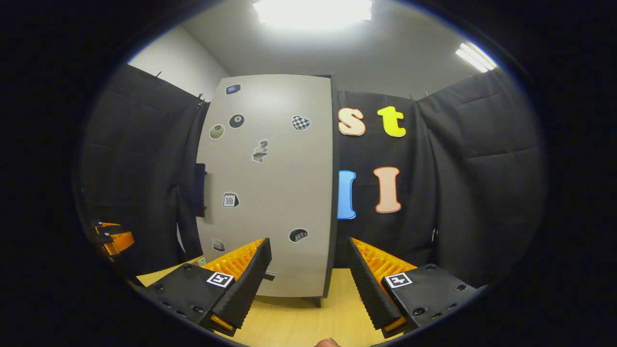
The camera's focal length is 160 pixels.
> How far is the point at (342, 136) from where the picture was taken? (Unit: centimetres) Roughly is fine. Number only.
99
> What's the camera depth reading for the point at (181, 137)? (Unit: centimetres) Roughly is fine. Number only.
92
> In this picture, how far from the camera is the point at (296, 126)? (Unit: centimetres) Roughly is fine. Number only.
39
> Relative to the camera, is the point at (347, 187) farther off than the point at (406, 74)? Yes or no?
no
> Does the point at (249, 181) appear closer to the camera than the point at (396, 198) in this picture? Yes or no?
yes
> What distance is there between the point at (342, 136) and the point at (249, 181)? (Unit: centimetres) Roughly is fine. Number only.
80
